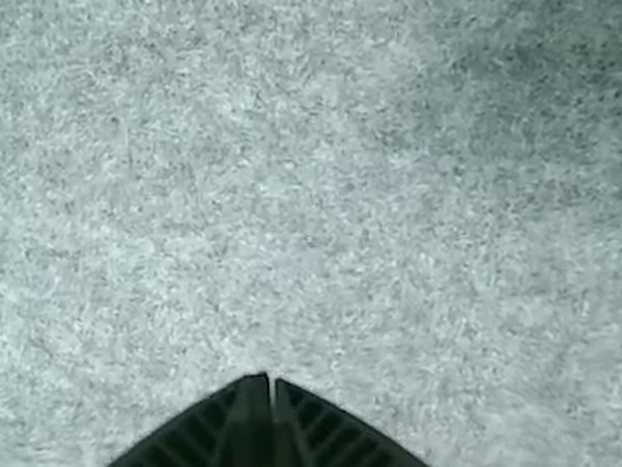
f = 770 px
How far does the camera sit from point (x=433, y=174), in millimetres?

~219 mm

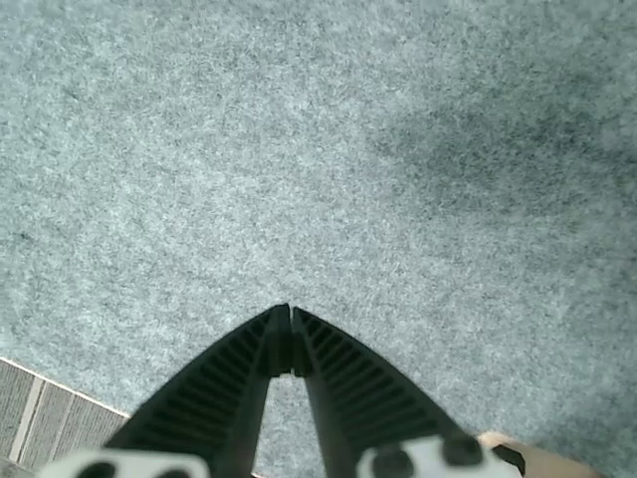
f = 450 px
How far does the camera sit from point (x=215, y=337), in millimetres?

~246 mm

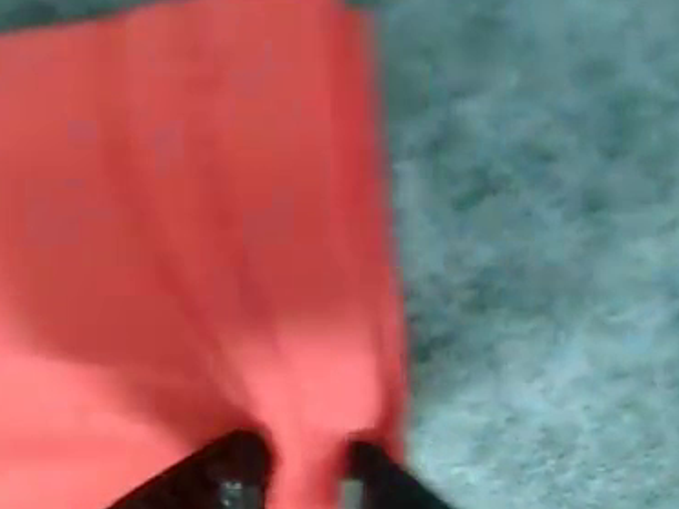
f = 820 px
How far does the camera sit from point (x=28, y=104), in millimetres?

~81 mm

